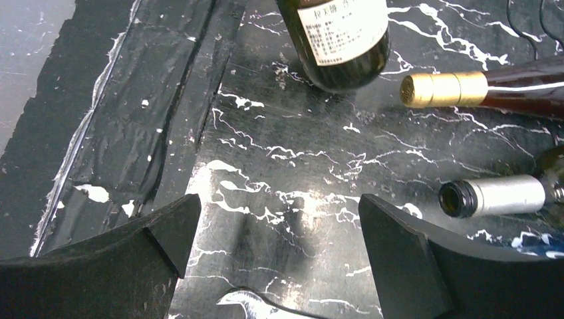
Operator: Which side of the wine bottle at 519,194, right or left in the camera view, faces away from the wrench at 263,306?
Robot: right
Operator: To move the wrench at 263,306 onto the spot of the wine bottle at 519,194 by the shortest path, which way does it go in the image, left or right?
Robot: right
